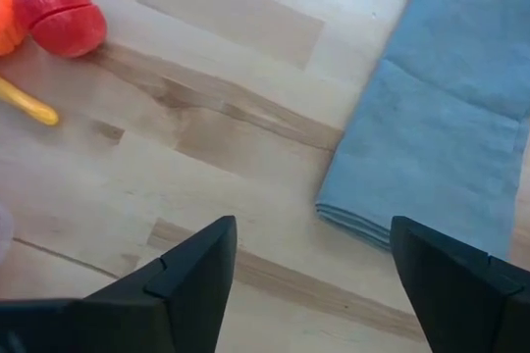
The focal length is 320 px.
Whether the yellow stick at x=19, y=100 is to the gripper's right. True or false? False
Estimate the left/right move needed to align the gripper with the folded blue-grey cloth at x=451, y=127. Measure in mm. Something like 104 mm to the right.
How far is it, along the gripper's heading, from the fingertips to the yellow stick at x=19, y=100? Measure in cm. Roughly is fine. Looks like 10 cm.
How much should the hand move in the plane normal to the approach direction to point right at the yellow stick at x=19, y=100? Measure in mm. Move 180 mm to the left and 30 mm up.
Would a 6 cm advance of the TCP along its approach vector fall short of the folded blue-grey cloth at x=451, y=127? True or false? True
